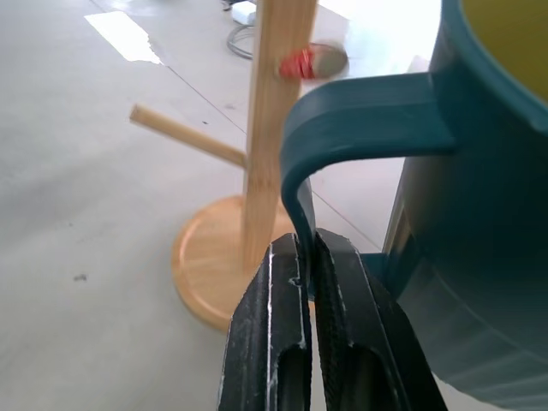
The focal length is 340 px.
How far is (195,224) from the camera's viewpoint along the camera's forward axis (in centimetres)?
26.2

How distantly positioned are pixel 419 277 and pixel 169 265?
8.10 inches

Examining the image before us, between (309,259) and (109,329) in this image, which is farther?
(109,329)

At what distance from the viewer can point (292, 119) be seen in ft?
0.24

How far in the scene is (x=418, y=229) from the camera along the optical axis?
7.8cm

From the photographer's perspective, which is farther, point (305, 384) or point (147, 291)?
point (147, 291)

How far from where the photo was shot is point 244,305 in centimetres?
6.8

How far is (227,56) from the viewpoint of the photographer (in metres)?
0.48

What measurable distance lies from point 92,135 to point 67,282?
0.16 metres

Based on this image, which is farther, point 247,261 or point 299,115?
point 247,261

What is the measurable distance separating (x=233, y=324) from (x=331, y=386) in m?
0.02

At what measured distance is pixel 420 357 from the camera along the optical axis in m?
0.06

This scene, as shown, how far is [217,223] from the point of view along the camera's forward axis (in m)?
0.27

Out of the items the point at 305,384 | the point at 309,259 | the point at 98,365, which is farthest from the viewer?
the point at 98,365

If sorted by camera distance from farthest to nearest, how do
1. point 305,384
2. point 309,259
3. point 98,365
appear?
point 98,365 > point 309,259 > point 305,384

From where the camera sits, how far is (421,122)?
6.1cm

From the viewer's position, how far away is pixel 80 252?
249 mm

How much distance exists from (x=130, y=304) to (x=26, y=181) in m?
0.16

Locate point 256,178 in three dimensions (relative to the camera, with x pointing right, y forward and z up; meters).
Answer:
(-0.007, 0.184, 0.015)

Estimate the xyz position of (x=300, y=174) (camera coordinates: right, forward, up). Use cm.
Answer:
(0.6, 6.6, 0.6)

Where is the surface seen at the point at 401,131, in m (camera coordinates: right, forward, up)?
(0.024, 0.060, 0.013)

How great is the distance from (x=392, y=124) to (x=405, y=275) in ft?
0.15
